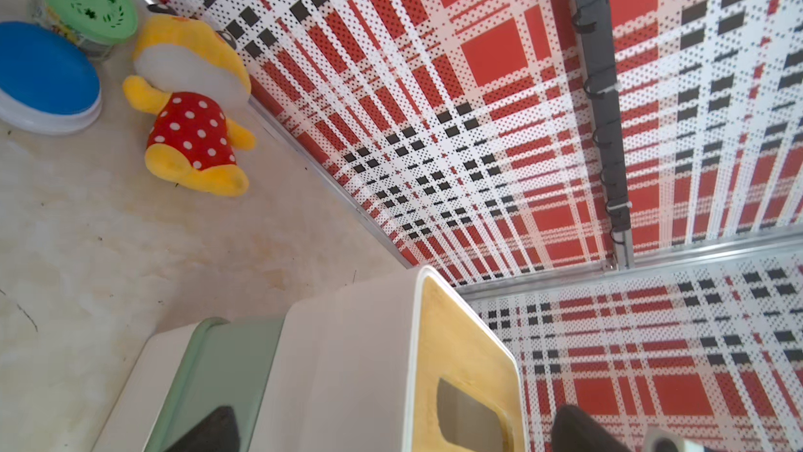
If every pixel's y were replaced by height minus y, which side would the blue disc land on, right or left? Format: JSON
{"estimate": "left"}
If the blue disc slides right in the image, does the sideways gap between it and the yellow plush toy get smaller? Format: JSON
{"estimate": "yes"}
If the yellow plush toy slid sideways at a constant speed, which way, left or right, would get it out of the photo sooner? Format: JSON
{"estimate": "left"}
